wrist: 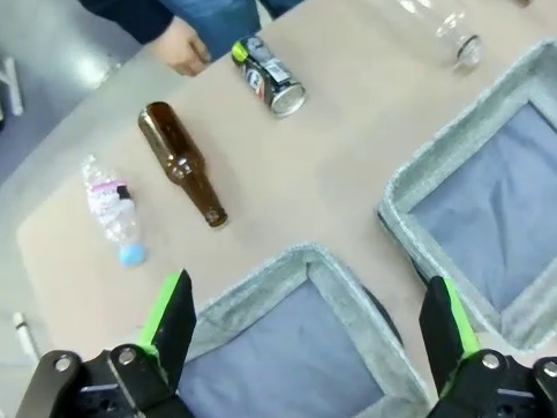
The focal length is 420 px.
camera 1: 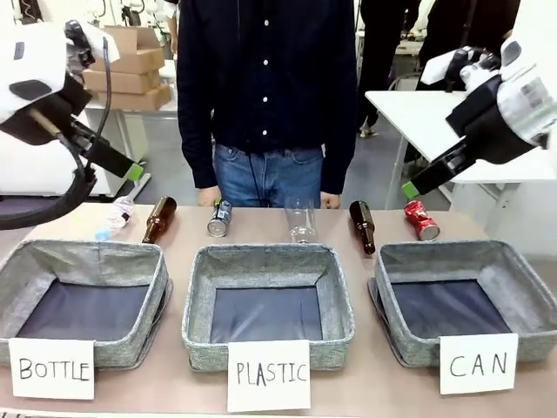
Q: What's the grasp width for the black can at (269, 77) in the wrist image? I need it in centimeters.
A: approx. 5.4 cm
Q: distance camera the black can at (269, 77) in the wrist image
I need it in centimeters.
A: approx. 51.5 cm
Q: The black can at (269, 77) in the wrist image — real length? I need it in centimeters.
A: approx. 12.0 cm
